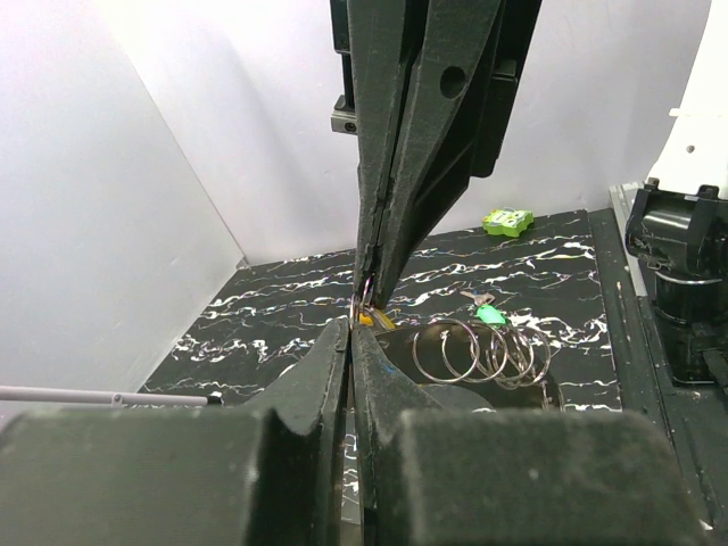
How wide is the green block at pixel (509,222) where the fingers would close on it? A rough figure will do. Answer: 7 centimeters
